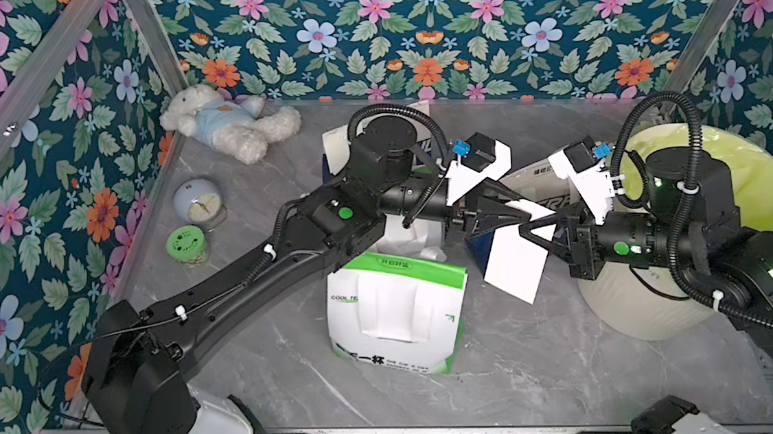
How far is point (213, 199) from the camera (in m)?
0.98
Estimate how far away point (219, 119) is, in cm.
107.5
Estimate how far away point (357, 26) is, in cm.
110.0
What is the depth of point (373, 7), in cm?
106.9
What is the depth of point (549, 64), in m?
1.18
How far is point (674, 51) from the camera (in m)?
1.15
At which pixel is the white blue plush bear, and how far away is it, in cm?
(232, 126), 106.8 cm
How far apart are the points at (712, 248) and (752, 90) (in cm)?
67.9
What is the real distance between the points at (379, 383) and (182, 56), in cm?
83.1
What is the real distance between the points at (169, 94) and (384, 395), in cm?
84.1
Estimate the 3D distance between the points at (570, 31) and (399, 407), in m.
0.83
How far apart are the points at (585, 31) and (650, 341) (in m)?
0.64
